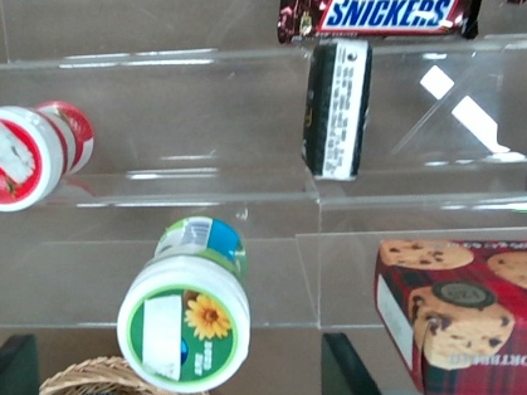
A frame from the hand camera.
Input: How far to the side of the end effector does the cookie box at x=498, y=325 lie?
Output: From here, 12.1 centimetres to the right.
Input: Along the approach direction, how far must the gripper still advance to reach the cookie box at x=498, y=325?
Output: 3.1 centimetres.
